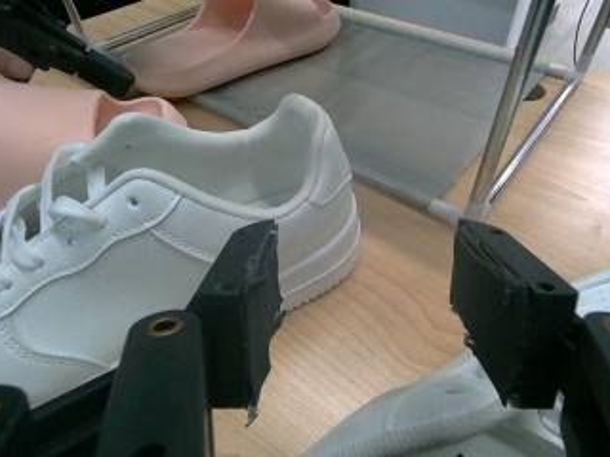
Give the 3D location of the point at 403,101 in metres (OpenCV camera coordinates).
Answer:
(0.094, -0.120, 0.388)

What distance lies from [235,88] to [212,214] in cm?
27.9

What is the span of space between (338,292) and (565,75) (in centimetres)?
34.5

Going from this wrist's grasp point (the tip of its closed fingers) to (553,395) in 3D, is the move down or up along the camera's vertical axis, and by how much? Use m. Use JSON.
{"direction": "down", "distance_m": 0.024}

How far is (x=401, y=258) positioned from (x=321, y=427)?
11.5 cm

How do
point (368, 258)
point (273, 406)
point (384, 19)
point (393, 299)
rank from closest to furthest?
point (273, 406), point (393, 299), point (368, 258), point (384, 19)

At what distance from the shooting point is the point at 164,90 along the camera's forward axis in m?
0.414

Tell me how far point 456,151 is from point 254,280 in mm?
293

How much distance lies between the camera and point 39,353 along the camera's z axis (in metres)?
0.179

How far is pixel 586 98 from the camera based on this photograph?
37.8cm

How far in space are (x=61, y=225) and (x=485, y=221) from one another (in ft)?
0.820

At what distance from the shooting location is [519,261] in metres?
0.079

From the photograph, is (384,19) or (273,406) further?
(384,19)

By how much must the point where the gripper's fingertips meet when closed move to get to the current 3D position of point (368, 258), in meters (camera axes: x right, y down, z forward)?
(0.026, 0.013, 0.156)

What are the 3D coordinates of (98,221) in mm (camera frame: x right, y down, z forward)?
(-83, -3, 172)

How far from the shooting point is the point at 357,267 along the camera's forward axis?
0.263 metres

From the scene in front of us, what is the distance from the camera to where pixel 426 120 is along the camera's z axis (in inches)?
14.29

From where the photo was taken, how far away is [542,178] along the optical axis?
0.308 m

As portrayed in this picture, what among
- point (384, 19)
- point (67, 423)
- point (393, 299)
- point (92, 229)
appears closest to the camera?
point (67, 423)

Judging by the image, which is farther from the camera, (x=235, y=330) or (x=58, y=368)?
(x=58, y=368)

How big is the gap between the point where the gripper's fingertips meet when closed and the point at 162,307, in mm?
115

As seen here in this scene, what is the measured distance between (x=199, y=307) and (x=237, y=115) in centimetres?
33.3

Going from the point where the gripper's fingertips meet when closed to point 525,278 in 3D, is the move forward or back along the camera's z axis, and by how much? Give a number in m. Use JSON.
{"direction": "back", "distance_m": 0.039}

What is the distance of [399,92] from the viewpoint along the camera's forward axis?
1.309 feet

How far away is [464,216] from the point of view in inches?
10.79

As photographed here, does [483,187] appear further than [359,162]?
No

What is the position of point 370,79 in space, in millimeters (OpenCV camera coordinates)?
(68, -153, 420)
